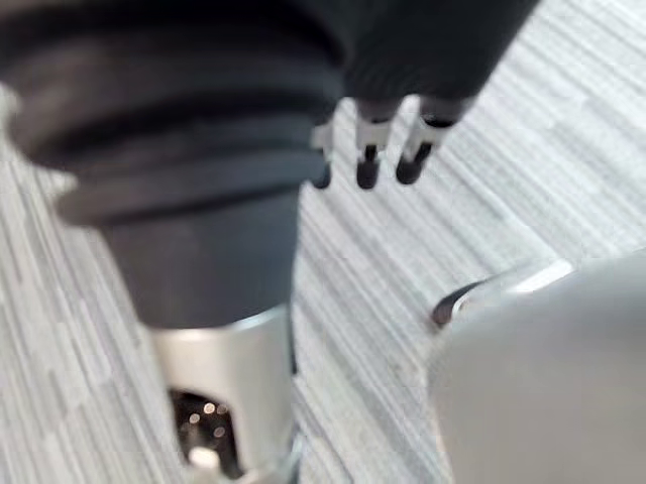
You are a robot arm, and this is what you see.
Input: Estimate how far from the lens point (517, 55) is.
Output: ~0.534 m.
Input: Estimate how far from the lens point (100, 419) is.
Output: ~0.680 m.
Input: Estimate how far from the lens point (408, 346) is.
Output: ~0.501 m.
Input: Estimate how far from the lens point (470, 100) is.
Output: ~0.110 m.
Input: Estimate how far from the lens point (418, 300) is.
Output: ~0.511 m.
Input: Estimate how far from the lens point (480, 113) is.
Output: ~0.535 m.
